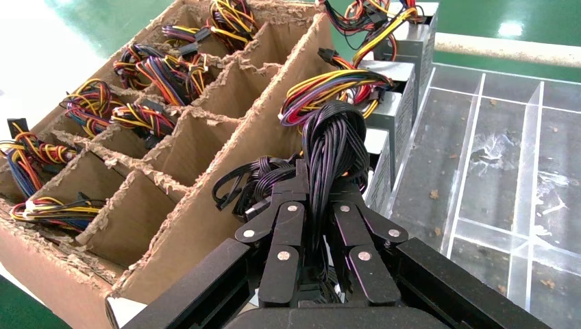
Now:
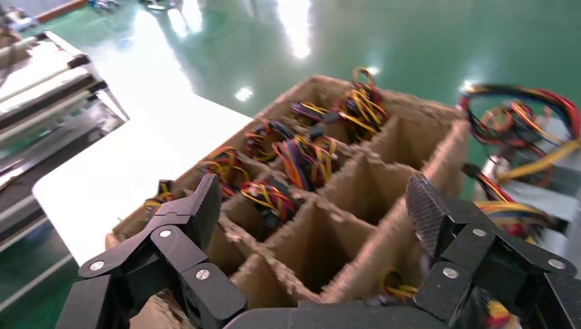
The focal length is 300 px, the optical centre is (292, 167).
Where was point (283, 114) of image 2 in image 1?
[156, 40]
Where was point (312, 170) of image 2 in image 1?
[186, 85]
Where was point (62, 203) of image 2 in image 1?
out of view
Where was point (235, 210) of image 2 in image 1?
[111, 139]
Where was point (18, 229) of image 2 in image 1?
out of view
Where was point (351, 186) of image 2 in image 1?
[229, 95]
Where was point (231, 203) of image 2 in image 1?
[106, 133]
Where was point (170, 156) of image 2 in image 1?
hidden
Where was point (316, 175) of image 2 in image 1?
[190, 90]
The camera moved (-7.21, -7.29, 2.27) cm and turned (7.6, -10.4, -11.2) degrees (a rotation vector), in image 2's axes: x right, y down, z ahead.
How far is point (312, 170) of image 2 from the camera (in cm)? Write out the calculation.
Match in image 1: (186, 85)
Lens distortion: small
With the camera's turn undone = (186, 85) rotated by (-7.6, 10.4, 11.2) degrees = (259, 116)
Parallax in y = 116 − 170 = -54 px
Pixels from centre = 116 − 167 = -51 px
Depth = (focal length × move down − pixels from centre × move ahead) ÷ parallax = (300 × (-7.29) − (-51) × 2.27) ÷ (-54) = (-2187 − (-115.77)) ÷ (-54) = -2071.23 ÷ (-54) = 38.4 cm
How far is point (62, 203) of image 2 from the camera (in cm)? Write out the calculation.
Match in image 1: out of view, so can't triangulate
Estimated depth ≈ 83.5 cm
